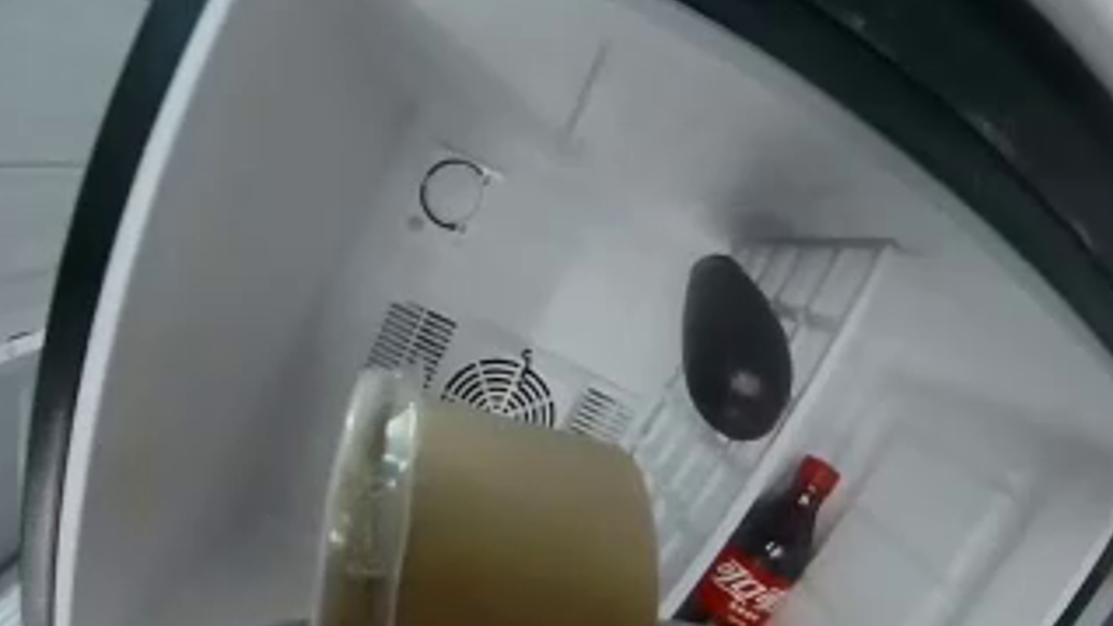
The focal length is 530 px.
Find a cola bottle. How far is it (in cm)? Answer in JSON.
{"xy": [768, 550], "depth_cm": 32.9}
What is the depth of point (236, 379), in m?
0.268
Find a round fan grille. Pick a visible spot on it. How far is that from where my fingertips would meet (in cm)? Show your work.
Where the fingertips would meet: pixel (458, 614), depth: about 10.7 cm
Round fan grille: pixel (488, 382), depth: about 35.6 cm
Forward = object depth - fingertip depth = 35.6 - 10.7 = 24.9 cm
Right of the fingertips: about 0.5 cm
Down from the fingertips: about -4.2 cm
Distance = sqrt(forward^2 + right^2 + down^2) = sqrt(24.9^2 + 0.5^2 + (-4.2)^2) = 25.3 cm
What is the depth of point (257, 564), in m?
0.353
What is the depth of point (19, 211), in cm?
159.6
